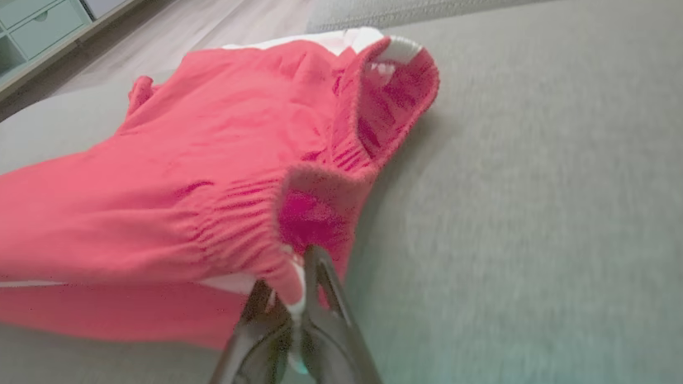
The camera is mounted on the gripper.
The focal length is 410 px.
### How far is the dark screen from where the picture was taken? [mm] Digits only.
no dark screen visible

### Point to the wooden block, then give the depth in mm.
can't see any wooden block

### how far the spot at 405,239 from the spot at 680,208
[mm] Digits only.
94

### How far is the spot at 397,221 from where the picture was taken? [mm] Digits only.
175

